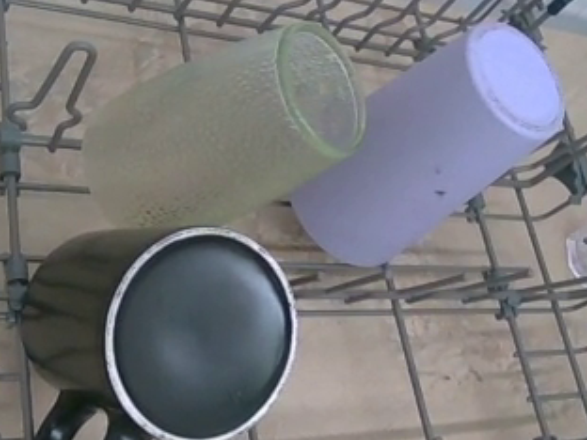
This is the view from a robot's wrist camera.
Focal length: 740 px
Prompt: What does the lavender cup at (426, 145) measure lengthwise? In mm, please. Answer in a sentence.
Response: From one end to the other, the lavender cup at (426, 145) is roughly 143 mm.

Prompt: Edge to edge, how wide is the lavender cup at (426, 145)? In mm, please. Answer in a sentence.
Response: The width across the lavender cup at (426, 145) works out to 69 mm.

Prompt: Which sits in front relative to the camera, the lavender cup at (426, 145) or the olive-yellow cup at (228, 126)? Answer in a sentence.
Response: Between the lavender cup at (426, 145) and the olive-yellow cup at (228, 126), the lens is nearest to the olive-yellow cup.

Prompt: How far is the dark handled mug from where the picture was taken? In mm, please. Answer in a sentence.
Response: In camera coordinates, the dark handled mug has a depth of 259 mm.

